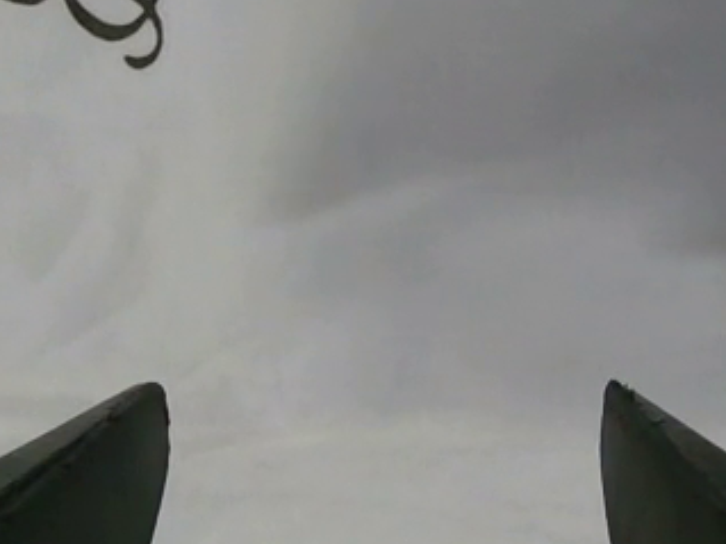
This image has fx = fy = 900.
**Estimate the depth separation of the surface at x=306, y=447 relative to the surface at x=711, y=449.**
approx. 11.1 centimeters

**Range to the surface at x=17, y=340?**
approx. 21.6 centimeters

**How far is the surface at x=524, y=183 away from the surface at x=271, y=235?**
approx. 5.4 centimeters

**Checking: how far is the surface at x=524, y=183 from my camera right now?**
approx. 17.6 centimeters

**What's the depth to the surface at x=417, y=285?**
approx. 19.2 centimeters

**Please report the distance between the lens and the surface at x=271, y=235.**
approx. 19.1 centimeters

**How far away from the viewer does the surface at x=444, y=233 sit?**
approx. 18.4 centimeters

